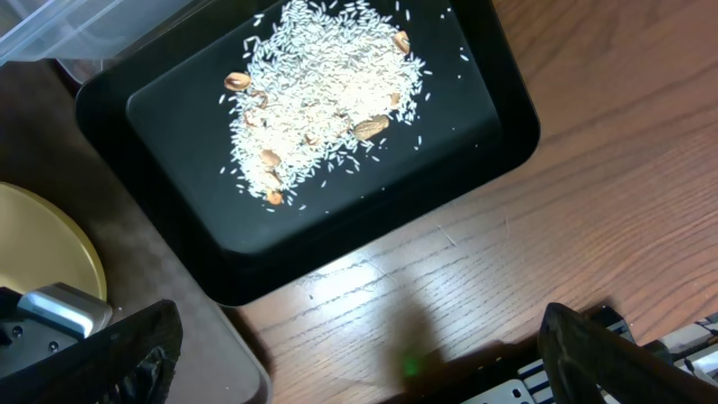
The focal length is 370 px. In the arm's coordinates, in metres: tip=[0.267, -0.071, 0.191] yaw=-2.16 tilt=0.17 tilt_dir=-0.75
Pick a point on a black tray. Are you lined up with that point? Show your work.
Black tray: at (153, 119)
Where the gripper would land: (350, 178)
Offset right in the image ≈ -0.151 m
Offset up in the image ≈ 0.047 m
Image right, in the arm's axes = (cos(yaw), sin(yaw)) = (cos(-2.16), sin(-2.16)) = (-0.556, -0.831)
Image up, in the arm's axes = (-sin(yaw), cos(yaw)) = (0.831, -0.556)
Move = offset right × image right + offset up × image up = -0.151 × (-0.556, -0.831) + 0.047 × (0.831, -0.556) = (0.123, 0.099) m
New position = tip + move = (0.267, -0.071) + (0.123, 0.099) = (0.390, 0.028) m
Distance to move = √(0.123² + 0.099²) = 0.158 m
Lined up (within 0.02 m)? 0.158 ≥ 0.02, so no
